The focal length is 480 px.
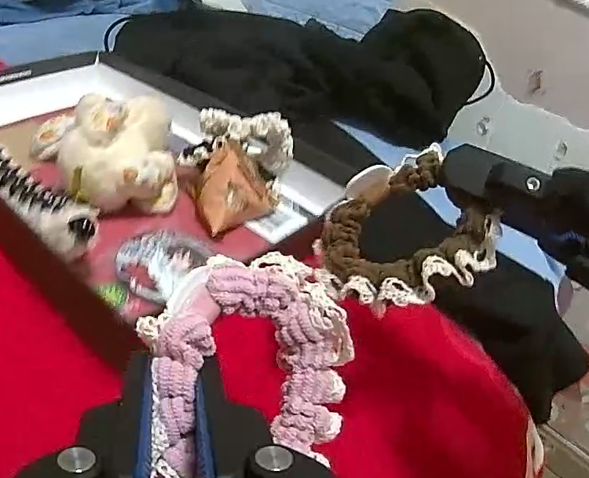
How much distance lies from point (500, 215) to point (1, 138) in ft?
1.150

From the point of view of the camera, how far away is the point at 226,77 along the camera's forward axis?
43.3cm

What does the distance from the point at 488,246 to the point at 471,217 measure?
0.043ft

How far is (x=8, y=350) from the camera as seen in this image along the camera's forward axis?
187 mm

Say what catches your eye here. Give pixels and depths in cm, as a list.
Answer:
- cream scrunchie (246, 130): 31.5 cm
- black tray (9, 78): 36.9 cm
- cream plush toy (116, 150): 26.3 cm
- black-and-white hair clip (31, 190): 22.7 cm
- orange triangular packet (231, 186): 28.9 cm
- pink crocheted scrunchie (246, 330): 24.7 cm

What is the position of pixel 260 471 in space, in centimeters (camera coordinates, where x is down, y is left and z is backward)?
(3.9, 0.4, -7.5)

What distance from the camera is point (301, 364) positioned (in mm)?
120

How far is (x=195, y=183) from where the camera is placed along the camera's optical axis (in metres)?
0.310

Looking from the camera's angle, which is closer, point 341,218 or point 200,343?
point 200,343

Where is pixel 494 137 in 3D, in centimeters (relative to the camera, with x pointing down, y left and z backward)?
(-17.2, -36.1, -78.7)

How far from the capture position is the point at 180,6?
907 mm

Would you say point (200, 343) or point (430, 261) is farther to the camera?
point (430, 261)

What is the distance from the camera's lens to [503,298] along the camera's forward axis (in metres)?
0.323

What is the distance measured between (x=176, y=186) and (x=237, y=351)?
125 mm

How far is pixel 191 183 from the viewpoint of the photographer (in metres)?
0.318

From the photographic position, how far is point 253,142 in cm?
33.6

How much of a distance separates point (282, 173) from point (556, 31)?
2.044 ft

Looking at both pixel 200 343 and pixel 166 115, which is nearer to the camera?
pixel 200 343
